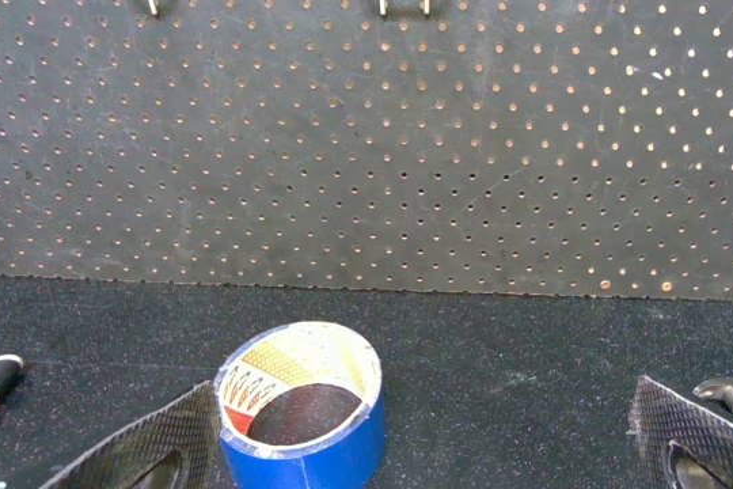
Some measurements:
State the distance between the gripper fingertips and the tape roll @ (299, 379). (in mm) 215mm.
State the distance between the gripper fingertips and the pegboard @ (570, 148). (in mm) 264mm.
